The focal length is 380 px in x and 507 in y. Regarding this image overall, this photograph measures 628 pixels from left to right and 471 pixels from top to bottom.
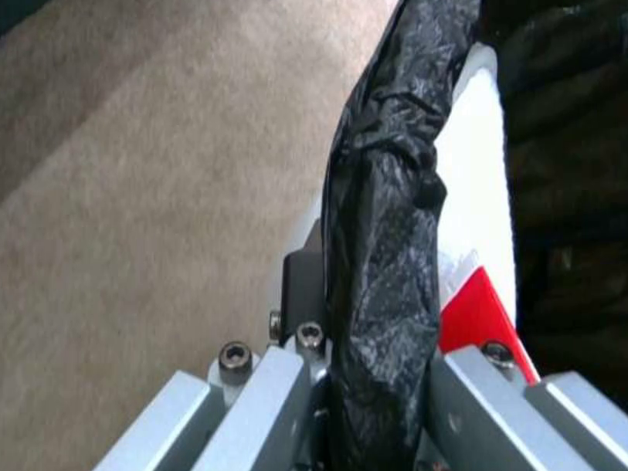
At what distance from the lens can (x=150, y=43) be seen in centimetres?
55.1

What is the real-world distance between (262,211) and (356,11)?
466 millimetres

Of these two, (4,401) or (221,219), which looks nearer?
(4,401)

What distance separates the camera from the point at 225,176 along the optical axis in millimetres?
543

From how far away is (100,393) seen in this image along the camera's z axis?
0.388 metres

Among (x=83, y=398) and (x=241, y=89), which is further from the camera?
(x=241, y=89)

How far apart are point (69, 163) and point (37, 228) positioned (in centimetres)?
7.2

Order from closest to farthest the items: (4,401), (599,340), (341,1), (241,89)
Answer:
1. (599,340)
2. (4,401)
3. (241,89)
4. (341,1)

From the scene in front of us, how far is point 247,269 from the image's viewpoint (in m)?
0.516

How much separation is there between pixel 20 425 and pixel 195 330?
0.592ft

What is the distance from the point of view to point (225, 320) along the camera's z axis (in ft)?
1.575

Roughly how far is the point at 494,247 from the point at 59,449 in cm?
41.0

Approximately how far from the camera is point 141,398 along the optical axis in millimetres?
406

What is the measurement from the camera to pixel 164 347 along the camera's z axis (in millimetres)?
433

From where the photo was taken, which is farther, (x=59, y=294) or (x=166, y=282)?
(x=166, y=282)

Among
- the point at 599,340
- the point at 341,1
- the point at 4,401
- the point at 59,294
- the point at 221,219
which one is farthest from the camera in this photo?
the point at 341,1

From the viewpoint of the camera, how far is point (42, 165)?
1.405ft

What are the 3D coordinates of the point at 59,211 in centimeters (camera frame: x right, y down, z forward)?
(-29.2, -2.1, 42.2)

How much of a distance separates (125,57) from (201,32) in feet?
0.429

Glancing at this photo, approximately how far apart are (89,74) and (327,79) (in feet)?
1.304

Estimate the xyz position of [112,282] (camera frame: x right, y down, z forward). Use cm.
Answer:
(-23.3, 4.0, 42.7)

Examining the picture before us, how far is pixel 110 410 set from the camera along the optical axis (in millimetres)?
389

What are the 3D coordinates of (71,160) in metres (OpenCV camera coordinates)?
(-0.293, -0.067, 0.446)
